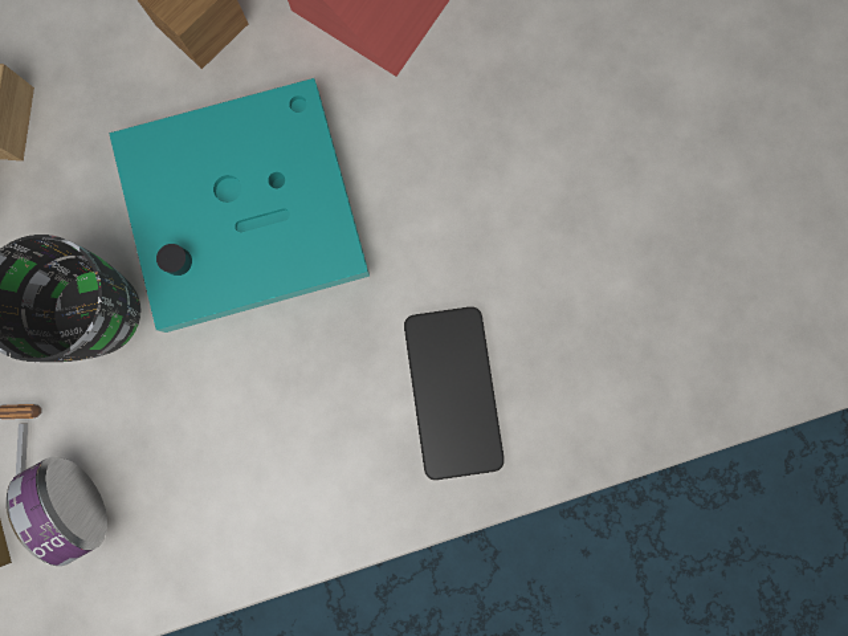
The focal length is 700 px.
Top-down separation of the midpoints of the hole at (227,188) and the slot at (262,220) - 43 mm
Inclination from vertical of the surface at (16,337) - 4 deg
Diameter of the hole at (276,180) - 16 mm
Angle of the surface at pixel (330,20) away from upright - 0 deg
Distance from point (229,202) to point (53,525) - 302 mm
